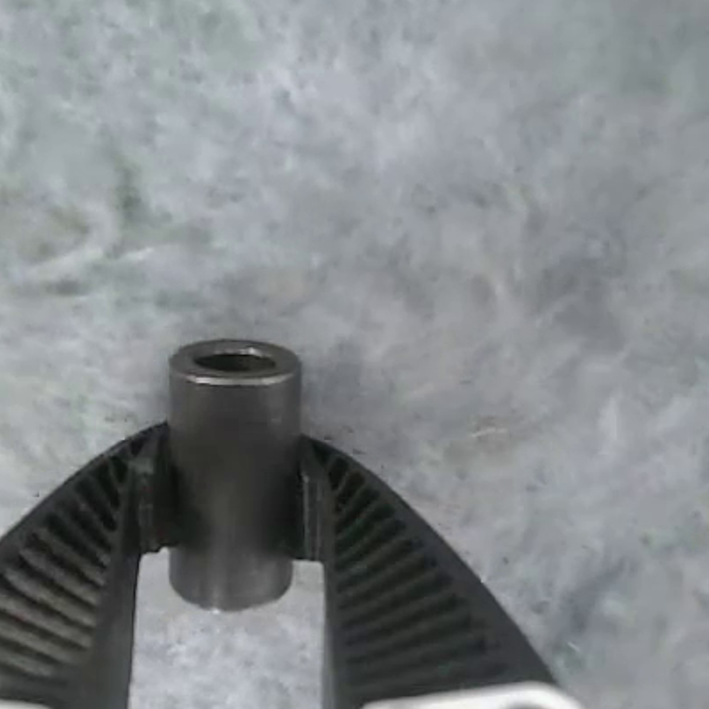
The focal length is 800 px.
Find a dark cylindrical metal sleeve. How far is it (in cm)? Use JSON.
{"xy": [234, 389], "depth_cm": 11.0}
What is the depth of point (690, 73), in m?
0.120
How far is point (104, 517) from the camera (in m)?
0.107
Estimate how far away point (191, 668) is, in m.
0.140
